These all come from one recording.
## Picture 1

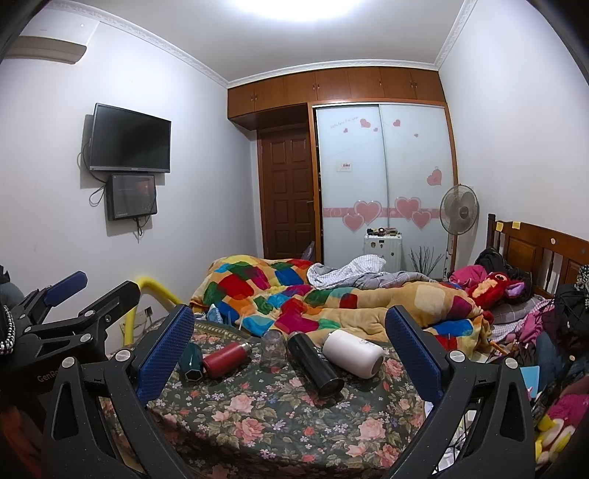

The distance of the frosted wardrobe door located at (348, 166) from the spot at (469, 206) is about 1.29 meters.
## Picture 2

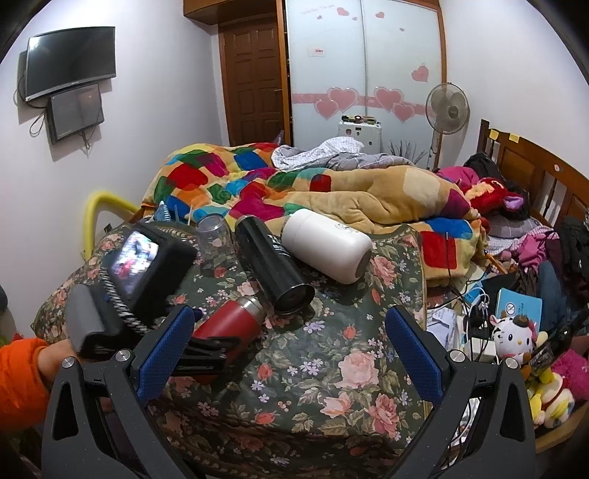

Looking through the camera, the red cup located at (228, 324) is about 0.25 meters away.
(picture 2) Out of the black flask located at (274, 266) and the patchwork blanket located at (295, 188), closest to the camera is the black flask.
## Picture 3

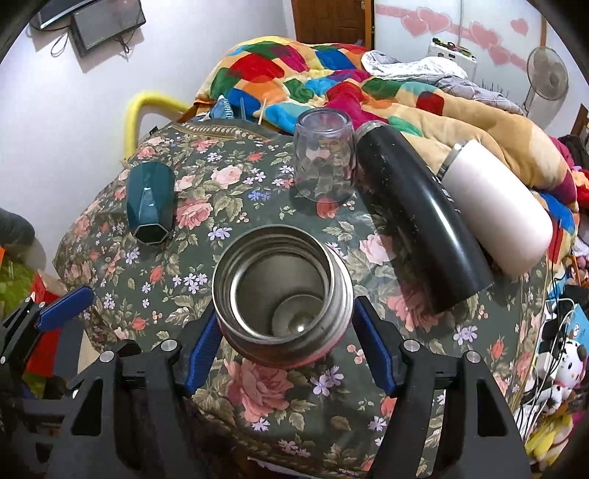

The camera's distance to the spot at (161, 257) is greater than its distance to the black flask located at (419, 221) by 0.09 meters.
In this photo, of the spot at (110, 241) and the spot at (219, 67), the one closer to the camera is the spot at (110, 241).
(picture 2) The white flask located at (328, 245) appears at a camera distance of 0.33 meters.
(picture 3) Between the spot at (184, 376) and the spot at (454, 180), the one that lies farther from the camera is the spot at (454, 180).
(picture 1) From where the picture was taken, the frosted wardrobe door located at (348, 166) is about 2.23 meters away.
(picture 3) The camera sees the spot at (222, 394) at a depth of 0.17 meters.
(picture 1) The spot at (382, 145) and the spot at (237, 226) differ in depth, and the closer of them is the spot at (382, 145).
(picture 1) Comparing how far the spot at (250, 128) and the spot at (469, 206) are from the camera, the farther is the spot at (250, 128).
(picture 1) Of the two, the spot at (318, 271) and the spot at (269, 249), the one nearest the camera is the spot at (318, 271).
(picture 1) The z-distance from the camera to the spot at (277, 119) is 2.66 meters.
